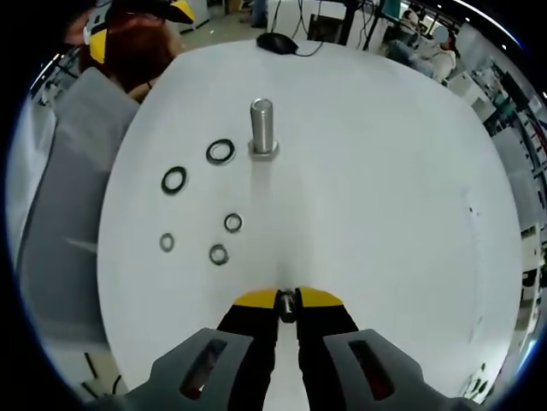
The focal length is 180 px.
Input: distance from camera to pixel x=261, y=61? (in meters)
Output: Around 0.264 m.
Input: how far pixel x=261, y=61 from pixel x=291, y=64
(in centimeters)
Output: It's about 5.9 cm.
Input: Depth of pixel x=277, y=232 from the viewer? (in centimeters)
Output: It's roughly 16.5 cm from the lens.
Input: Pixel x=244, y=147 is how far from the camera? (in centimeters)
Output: Its depth is about 19.3 cm.
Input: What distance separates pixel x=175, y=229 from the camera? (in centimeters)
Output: It's roughly 16.2 cm from the lens.
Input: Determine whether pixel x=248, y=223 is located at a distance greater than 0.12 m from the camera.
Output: Yep
